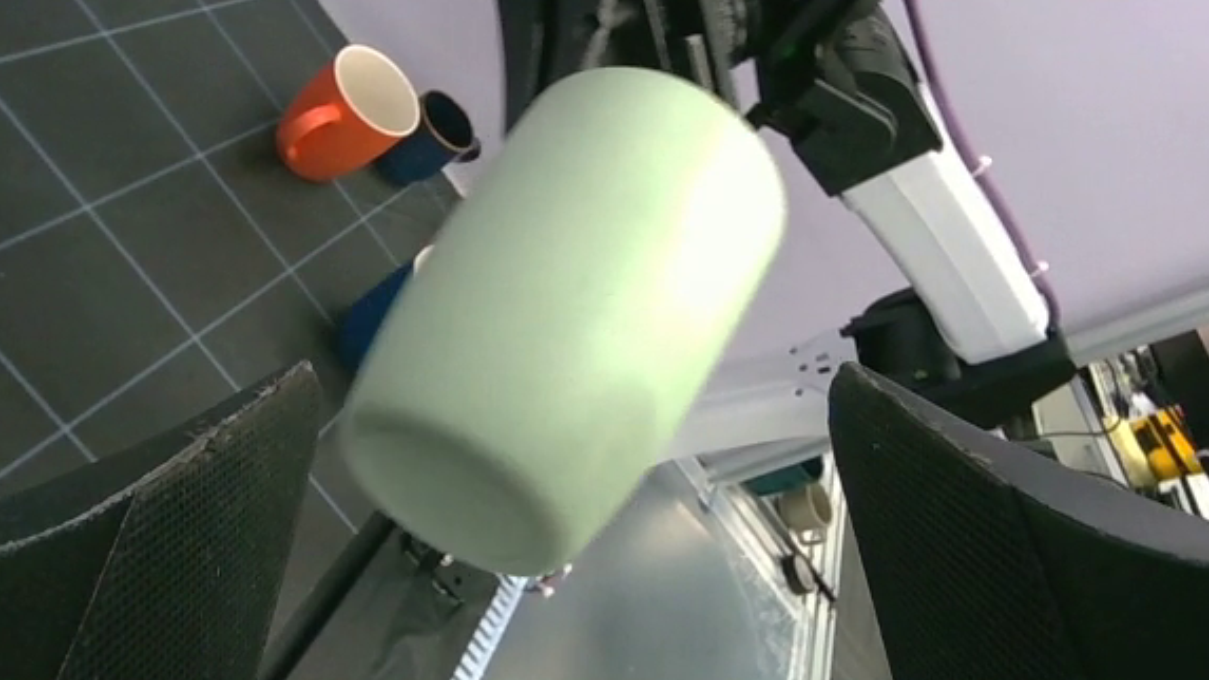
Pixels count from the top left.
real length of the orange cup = 12 centimeters
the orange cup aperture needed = 8 centimeters
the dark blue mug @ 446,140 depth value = 74 centimeters
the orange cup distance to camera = 63 centimeters
